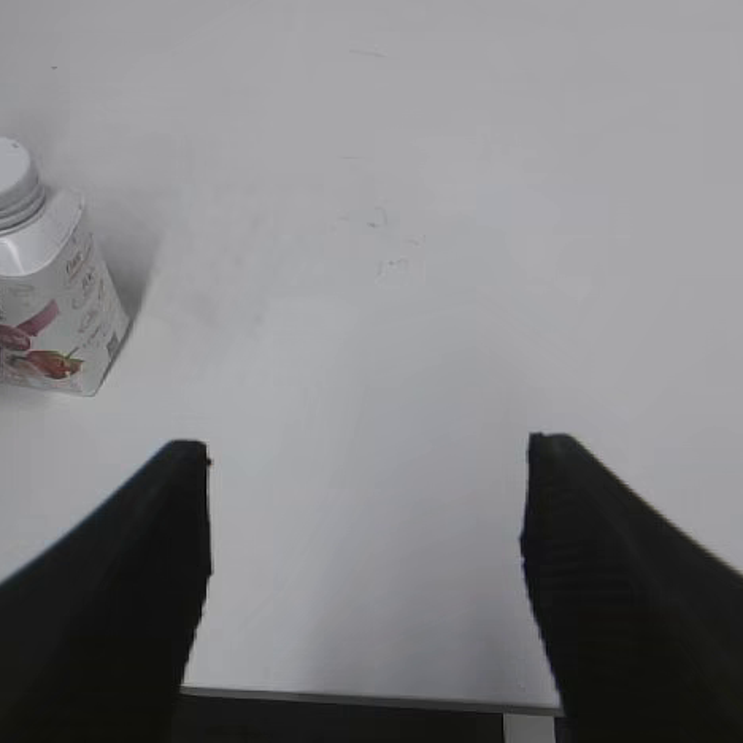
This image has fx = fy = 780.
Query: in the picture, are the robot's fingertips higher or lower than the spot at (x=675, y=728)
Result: The robot's fingertips are higher in the picture.
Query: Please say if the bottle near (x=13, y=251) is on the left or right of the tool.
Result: My answer: left.
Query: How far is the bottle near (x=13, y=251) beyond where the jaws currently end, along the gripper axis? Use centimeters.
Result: Still 19.7 cm.
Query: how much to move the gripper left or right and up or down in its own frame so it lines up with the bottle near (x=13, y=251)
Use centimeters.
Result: Move the gripper 13.6 cm to the left and 2.5 cm down.
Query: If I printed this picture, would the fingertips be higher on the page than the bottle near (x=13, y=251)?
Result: No.
